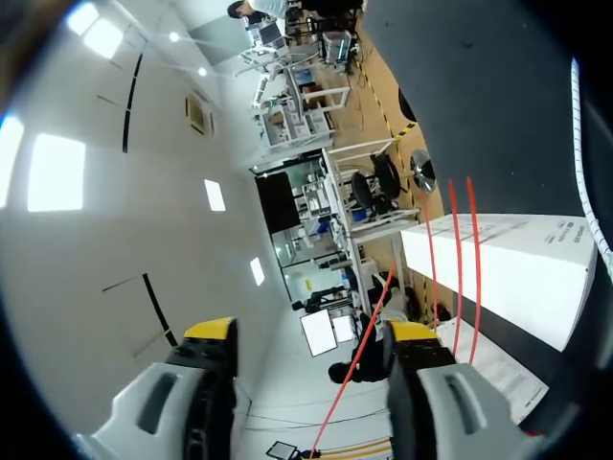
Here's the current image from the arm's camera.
the surface at 180,305 depth from viewpoint: 1.8 meters.
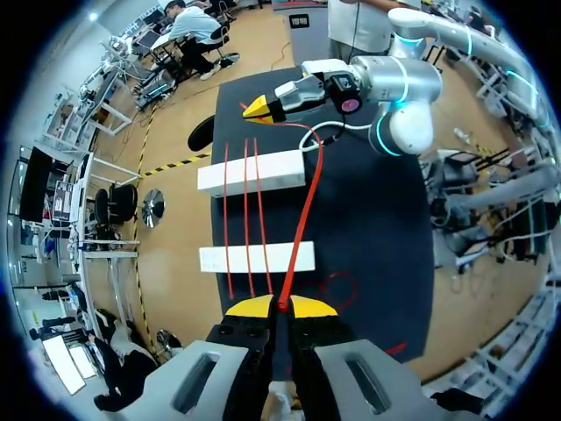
the surface at 359,137 depth from viewpoint: 0.5 meters.
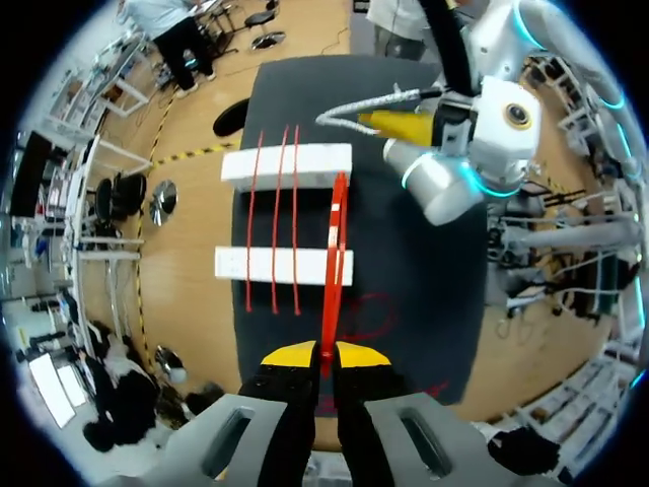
the surface at 215,332 depth from viewpoint: 1.3 meters.
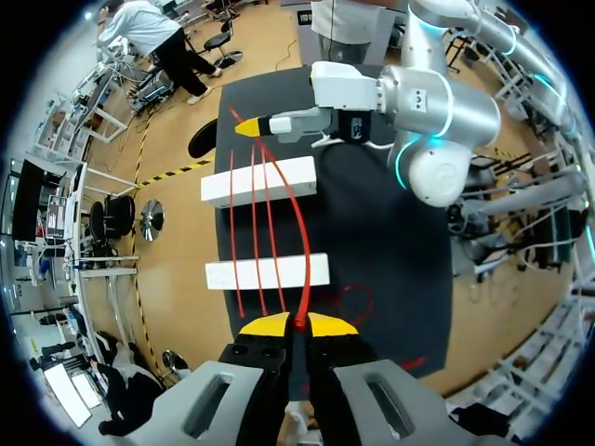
the surface at 464,249 depth from viewpoint: 1.0 meters.
